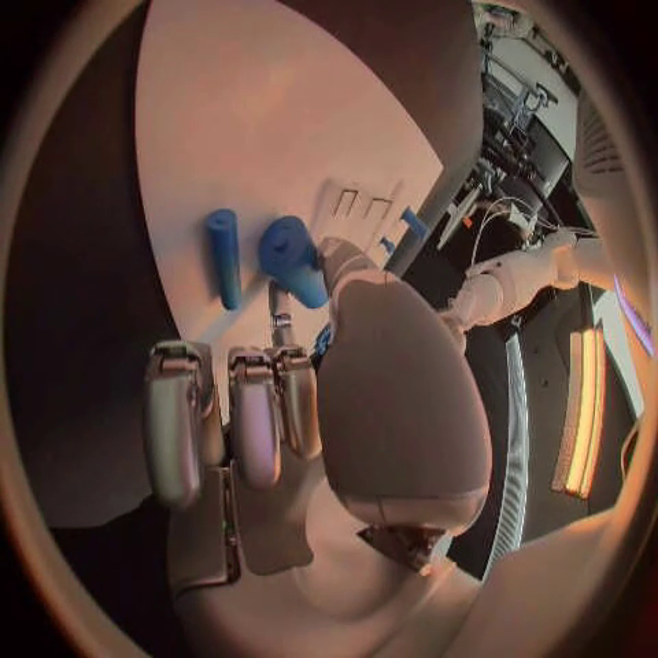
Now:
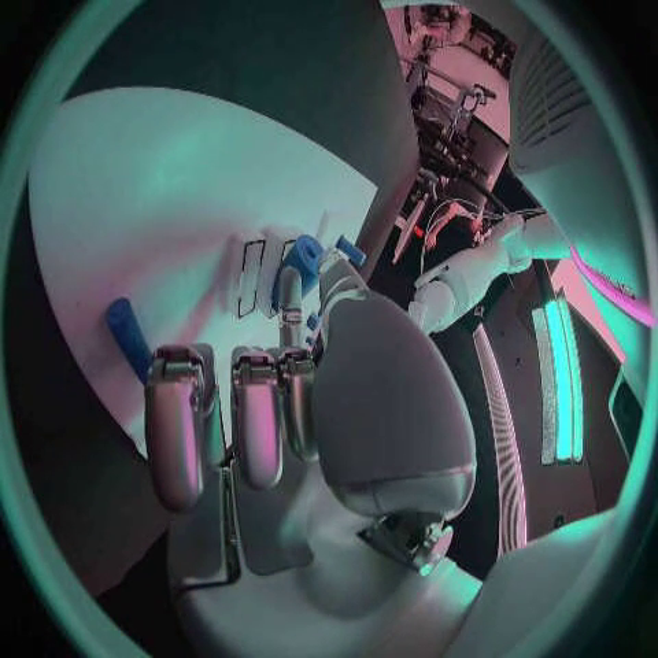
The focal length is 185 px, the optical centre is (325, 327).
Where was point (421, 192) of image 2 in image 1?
[475, 181]
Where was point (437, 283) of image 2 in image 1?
[489, 276]
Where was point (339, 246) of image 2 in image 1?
[404, 216]
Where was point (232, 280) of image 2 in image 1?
[319, 222]
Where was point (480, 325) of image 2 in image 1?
[515, 336]
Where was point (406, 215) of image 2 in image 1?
[457, 203]
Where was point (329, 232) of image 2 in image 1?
[400, 200]
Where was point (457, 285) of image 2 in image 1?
[507, 284]
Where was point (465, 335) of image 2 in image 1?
[498, 342]
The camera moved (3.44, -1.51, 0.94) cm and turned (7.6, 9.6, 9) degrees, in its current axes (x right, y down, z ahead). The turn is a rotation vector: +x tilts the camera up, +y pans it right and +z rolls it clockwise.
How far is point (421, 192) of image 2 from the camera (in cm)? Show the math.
Same point in image 1: (475, 181)
Lens distortion: too large to triangulate
Estimated depth ≈ 128.5 cm
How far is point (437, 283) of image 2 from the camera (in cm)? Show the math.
Same point in image 1: (489, 276)
Lens distortion: too large to triangulate
Estimated depth ≈ 36.8 cm
